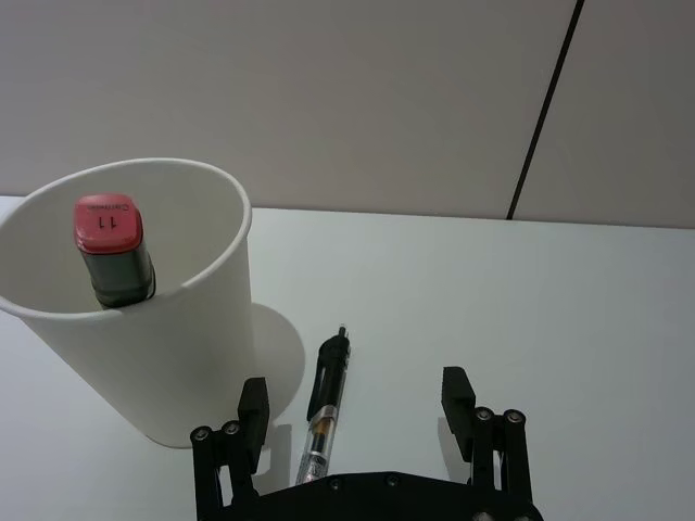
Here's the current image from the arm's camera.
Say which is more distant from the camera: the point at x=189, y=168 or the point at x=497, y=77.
the point at x=497, y=77
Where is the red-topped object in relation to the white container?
inside the white container
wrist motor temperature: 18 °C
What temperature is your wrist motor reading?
18 °C
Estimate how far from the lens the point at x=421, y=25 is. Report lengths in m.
~0.252 metres
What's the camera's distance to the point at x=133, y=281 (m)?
~0.112 metres
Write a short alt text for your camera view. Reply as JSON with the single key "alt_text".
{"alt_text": "A white cup holding a red-topped marker beside a pen on a white table, with black gripper fingers in front"}
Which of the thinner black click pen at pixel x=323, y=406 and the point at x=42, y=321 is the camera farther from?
the thinner black click pen at pixel x=323, y=406
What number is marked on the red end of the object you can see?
11
